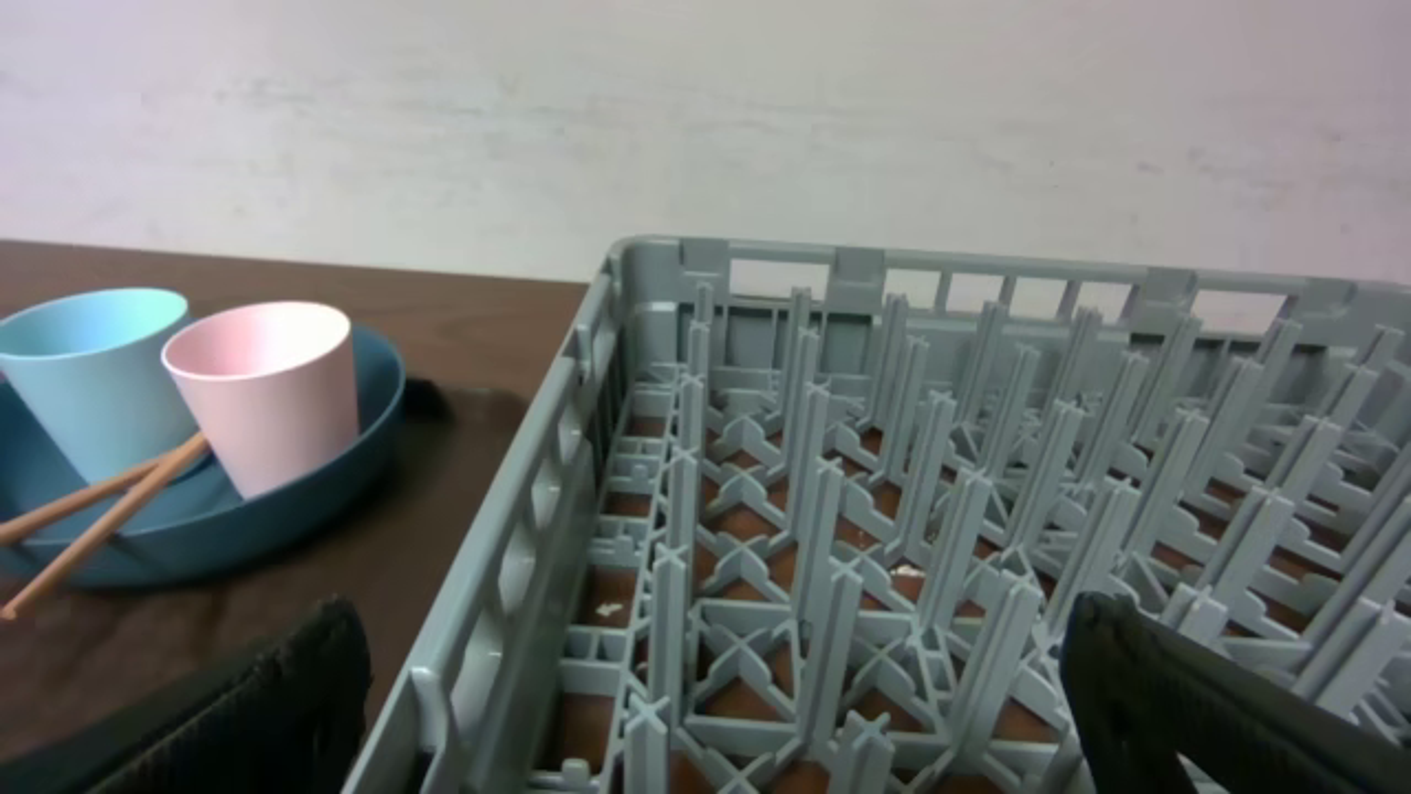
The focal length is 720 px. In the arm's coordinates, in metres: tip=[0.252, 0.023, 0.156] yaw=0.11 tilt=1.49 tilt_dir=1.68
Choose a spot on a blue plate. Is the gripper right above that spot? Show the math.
Blue plate: at (203, 530)
Spot straight below the gripper: below the image
Gap right in the image ≈ -0.197 m
Gap up in the image ≈ 0.153 m
Image right, in the arm's axes = (cos(yaw), sin(yaw)) = (cos(0.11), sin(0.11)) = (0.994, 0.110)
Image up, in the arm's axes = (-sin(yaw), cos(yaw)) = (-0.110, 0.994)
Move = gap right * image right + gap up * image up = -0.197 * (0.994, 0.110) + 0.153 * (-0.110, 0.994) = (-0.213, 0.130) m
Target = tip + move = (0.252, 0.023) + (-0.213, 0.130) = (0.039, 0.153) m
Length of the move = sqrt((-0.213)^2 + 0.130^2) = 0.250 m
Lined up (within 0.02 m)? 0.250 >= 0.02, so no
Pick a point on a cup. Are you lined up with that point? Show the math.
Cup: at (243, 400)
Spot straight below the gripper: below the image
Gap right in the image ≈ -0.195 m
Gap up in the image ≈ 0.195 m
Image right, in the arm's axes = (cos(yaw), sin(yaw)) = (cos(0.11), sin(0.11)) = (0.994, 0.110)
Image up, in the arm's axes = (-sin(yaw), cos(yaw)) = (-0.110, 0.994)
Move = gap right * image right + gap up * image up = -0.195 * (0.994, 0.110) + 0.195 * (-0.110, 0.994) = (-0.215, 0.172) m
Target = tip + move = (0.252, 0.023) + (-0.215, 0.172) = (0.037, 0.195) m
Length of the move = sqrt((-0.215)^2 + 0.172^2) = 0.275 m
Lined up (within 0.02 m)? 0.275 >= 0.02, so no
